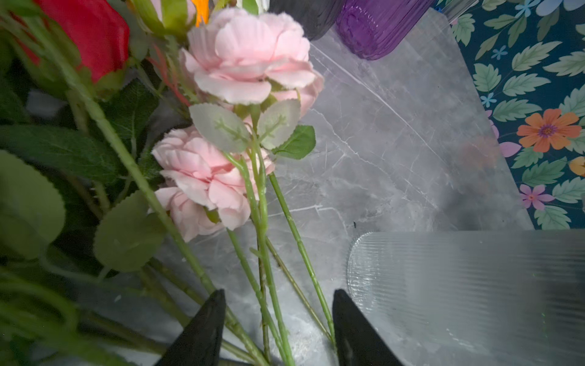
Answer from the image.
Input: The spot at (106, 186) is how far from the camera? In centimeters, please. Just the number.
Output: 11.6
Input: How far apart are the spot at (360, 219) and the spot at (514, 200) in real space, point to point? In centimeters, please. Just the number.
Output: 47.0
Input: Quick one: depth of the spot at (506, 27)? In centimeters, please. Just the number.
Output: 49.7
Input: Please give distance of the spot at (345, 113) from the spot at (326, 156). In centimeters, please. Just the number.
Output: 7.1
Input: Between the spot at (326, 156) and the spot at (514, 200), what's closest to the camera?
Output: spot at (326, 156)
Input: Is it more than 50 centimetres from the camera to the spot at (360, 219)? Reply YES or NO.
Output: NO.
